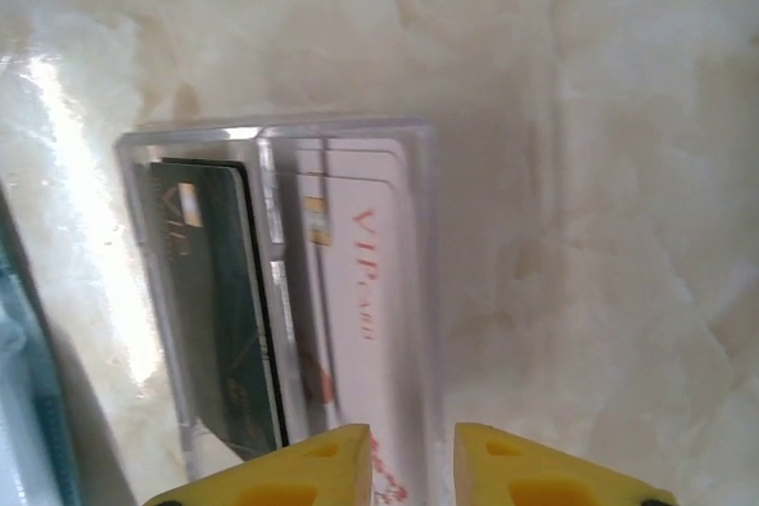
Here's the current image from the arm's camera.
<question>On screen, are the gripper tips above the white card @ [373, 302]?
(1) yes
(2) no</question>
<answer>(2) no</answer>
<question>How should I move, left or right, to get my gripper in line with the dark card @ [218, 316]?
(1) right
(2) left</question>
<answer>(2) left</answer>
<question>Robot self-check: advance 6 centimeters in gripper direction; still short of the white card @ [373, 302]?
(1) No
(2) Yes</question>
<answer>(1) No</answer>
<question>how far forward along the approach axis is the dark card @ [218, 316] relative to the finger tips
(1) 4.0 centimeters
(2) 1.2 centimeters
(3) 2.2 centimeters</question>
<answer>(1) 4.0 centimeters</answer>
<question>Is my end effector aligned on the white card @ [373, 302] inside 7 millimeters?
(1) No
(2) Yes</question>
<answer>(1) No</answer>
